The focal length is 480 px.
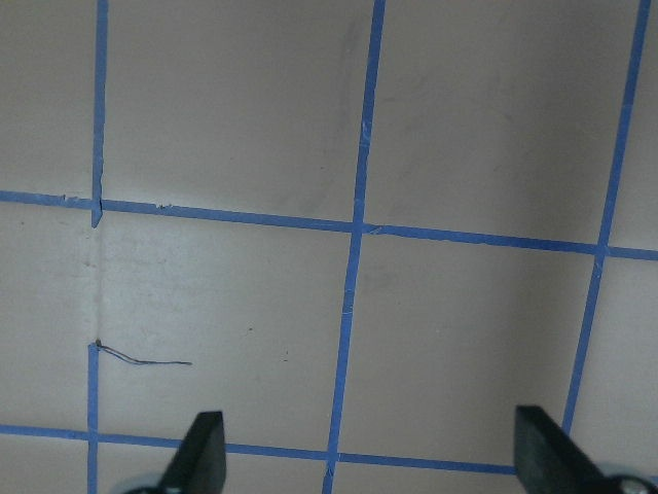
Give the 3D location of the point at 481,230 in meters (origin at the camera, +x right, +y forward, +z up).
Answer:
(0.145, 0.456, 0.018)

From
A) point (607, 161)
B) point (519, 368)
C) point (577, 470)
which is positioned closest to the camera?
point (577, 470)

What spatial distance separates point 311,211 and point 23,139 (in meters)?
0.27

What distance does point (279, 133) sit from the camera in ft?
1.44

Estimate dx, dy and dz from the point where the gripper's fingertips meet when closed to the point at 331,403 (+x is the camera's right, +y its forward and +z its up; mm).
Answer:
(-11, 326, -100)

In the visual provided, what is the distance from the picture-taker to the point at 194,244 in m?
0.46

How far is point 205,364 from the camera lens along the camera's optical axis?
47.7cm

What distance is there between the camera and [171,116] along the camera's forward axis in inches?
17.06

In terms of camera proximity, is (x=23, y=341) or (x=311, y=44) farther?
(x=23, y=341)

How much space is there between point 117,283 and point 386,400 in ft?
0.95

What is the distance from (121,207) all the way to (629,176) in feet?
1.57

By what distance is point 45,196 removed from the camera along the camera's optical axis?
444 mm

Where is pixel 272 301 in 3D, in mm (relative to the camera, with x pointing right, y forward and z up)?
(-56, 466, -51)

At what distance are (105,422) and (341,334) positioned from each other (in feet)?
0.85

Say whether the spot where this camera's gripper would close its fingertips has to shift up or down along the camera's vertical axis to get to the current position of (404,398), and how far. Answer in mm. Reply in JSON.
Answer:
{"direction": "down", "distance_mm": 95}

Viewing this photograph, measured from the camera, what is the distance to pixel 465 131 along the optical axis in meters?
0.44

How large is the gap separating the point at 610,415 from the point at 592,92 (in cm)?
32.5

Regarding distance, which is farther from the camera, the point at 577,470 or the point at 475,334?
the point at 475,334

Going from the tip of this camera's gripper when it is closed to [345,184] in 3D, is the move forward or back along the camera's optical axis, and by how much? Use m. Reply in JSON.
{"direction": "forward", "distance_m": 0.286}

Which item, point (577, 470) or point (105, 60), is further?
point (105, 60)

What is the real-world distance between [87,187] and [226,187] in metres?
0.13

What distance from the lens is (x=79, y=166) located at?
1.444 feet

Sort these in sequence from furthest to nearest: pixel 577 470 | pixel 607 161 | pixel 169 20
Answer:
pixel 607 161, pixel 169 20, pixel 577 470

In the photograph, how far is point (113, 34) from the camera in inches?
16.53

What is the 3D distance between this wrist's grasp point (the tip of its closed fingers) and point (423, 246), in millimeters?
314

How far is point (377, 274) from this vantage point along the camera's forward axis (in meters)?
0.46

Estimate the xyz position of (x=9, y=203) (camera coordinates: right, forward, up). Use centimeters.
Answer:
(-30.0, 44.5, 4.3)
